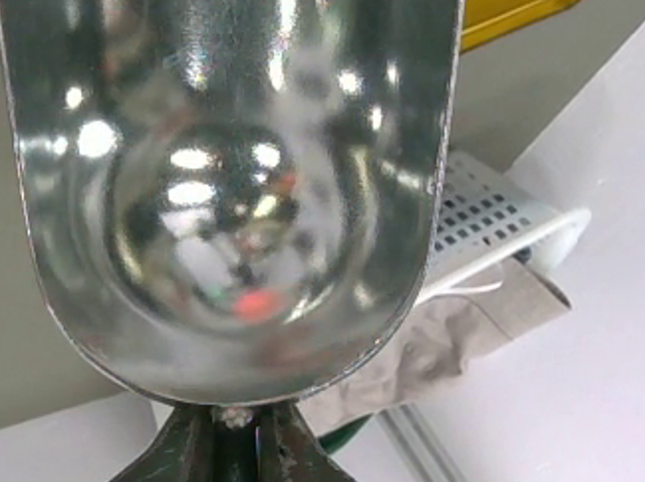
how far away is the surface at column 118, row 425 from the surface at column 225, row 429
1) 112cm 2) 58cm 3) 217cm
Answer:
2
Is the surface at column 118, row 425 farther from the camera than the surface at column 207, row 298?
1) Yes 2) No
Answer:
1
How far into the scene is the surface at column 40, row 165, counting from the camera?
1) 22cm 2) 11cm
Answer:
2
Which is at a greater distance from the camera, the surface at column 522, row 153 or the surface at column 225, row 429?
1) the surface at column 522, row 153 2) the surface at column 225, row 429
Answer:
1
